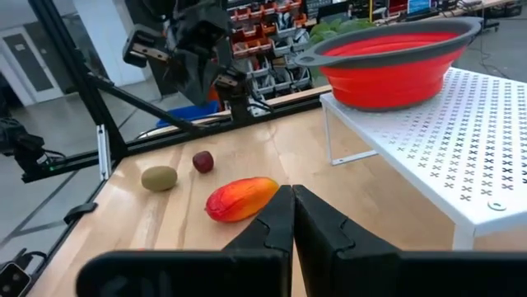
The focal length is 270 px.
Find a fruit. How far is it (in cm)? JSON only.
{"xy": [242, 197], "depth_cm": 40.6}
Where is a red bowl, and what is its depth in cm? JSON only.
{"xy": [384, 63], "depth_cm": 27.9}
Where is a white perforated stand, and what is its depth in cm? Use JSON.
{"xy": [450, 141], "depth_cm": 25.3}
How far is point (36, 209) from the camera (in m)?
2.418
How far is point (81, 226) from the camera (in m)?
0.504
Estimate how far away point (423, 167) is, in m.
0.229
